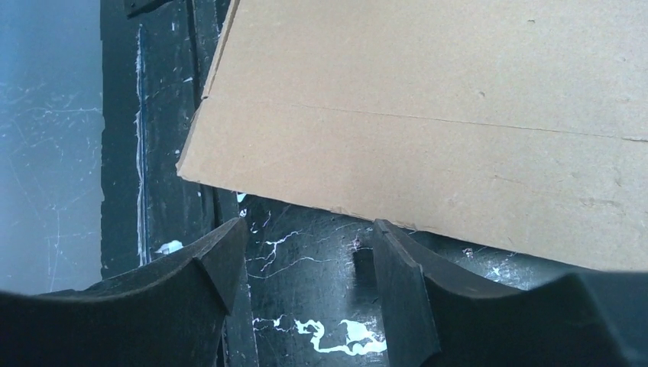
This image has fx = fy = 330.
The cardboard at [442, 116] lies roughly 9.1 cm from the fingertips.
